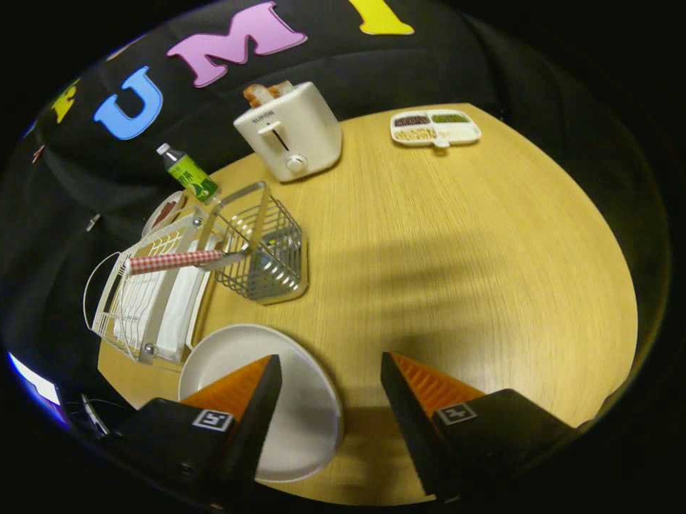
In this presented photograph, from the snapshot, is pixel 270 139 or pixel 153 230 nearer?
pixel 270 139

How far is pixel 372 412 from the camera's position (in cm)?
14.6

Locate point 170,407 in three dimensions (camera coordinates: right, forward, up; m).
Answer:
(-0.068, 0.054, -0.069)

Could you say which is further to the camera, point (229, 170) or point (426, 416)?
point (229, 170)

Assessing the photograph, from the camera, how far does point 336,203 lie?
30.8cm

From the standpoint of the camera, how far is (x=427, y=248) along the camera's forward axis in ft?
0.722

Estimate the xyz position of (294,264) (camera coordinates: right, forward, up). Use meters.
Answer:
(-0.051, 0.240, -0.009)

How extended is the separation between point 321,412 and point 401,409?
10.2 cm

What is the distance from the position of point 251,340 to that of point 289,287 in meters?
0.076

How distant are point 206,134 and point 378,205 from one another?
0.644 meters

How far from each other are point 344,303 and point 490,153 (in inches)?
12.69

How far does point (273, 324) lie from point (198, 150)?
0.717 m

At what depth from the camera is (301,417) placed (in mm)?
154

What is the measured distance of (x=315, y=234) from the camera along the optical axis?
0.937 feet

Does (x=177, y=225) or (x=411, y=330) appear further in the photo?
(x=177, y=225)

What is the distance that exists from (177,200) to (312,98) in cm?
56.8

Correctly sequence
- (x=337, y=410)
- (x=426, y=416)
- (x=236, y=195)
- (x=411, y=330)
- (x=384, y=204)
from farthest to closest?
(x=384, y=204) > (x=236, y=195) > (x=411, y=330) > (x=337, y=410) > (x=426, y=416)

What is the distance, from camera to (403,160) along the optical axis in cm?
31.8

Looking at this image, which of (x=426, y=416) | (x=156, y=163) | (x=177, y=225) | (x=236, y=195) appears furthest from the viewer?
(x=156, y=163)

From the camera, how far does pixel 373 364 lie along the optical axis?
0.173m

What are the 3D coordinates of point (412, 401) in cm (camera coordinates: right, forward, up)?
(3.3, 8.2, -7.3)

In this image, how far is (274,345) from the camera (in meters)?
0.201

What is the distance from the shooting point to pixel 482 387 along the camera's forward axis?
0.422 feet
